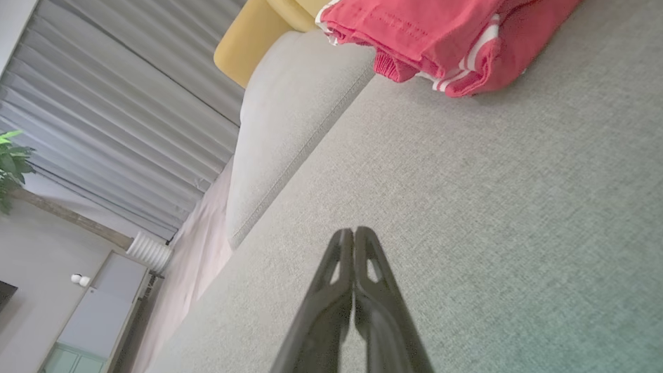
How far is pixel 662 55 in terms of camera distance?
148 mm

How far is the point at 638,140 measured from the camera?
5.38 inches

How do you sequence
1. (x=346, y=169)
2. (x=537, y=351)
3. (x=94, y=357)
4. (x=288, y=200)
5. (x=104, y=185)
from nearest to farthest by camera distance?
(x=537, y=351) → (x=346, y=169) → (x=288, y=200) → (x=94, y=357) → (x=104, y=185)

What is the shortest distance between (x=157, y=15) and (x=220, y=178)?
162.2 centimetres

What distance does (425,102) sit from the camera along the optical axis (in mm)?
277

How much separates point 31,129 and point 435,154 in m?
4.430

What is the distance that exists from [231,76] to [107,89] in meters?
1.514

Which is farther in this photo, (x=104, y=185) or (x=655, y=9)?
(x=104, y=185)

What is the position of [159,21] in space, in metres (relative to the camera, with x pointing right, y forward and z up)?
(-1.617, 3.403, 1.546)

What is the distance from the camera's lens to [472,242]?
0.559ft

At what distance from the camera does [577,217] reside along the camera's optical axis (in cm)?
13.9

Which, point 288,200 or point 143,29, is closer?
point 288,200

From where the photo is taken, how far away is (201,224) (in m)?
3.171

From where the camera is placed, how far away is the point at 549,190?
15.5 centimetres

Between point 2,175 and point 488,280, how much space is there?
13.363ft

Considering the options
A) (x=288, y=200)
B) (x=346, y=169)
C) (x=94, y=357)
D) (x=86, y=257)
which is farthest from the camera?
(x=86, y=257)

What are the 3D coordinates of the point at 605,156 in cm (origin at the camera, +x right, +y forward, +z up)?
(12.0, 14.4, 1.3)

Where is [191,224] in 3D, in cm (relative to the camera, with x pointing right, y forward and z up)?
(-145.1, 363.2, -39.7)

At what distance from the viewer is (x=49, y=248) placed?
3.059 m

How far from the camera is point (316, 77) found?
764 mm

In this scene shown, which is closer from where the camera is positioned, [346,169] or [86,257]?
[346,169]

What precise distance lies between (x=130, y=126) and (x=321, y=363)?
13.831 ft

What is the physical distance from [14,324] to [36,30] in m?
2.516
